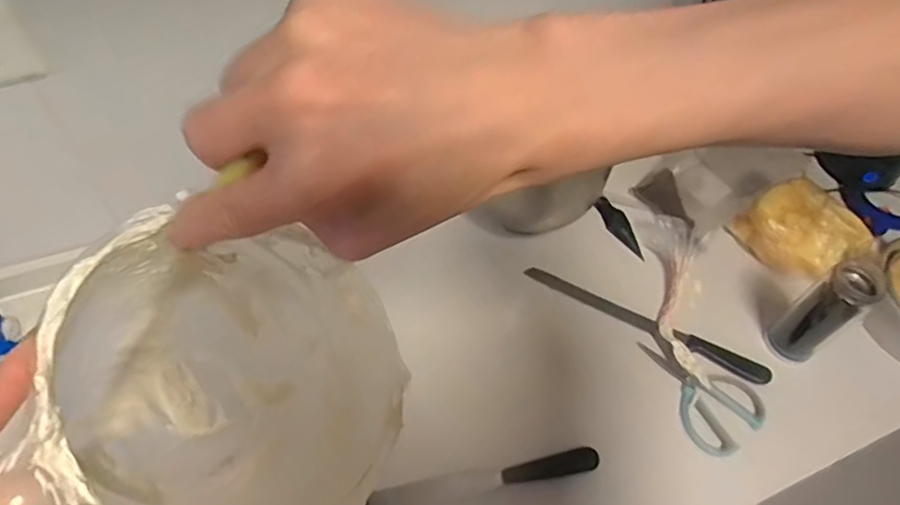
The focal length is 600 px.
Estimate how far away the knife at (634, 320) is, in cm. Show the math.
Opposite edges: (528, 268), (772, 380)
Actual size parallel to the image plane ≈ 39.7 cm
Apparent size = √((772 - 528)² + (380 - 268)²) = 268 px
Depth = focal length · actual size / apparent size = 600 · 39.7 / 268 = 88.9 cm
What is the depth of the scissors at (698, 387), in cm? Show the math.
Opposite edges: (637, 342), (737, 449)
Actual size parallel to the image plane ≈ 20.7 cm
Apparent size = √((737 - 637)² + (449 - 342)²) = 146 px
Depth = focal length · actual size / apparent size = 600 · 20.7 / 146 = 85.1 cm
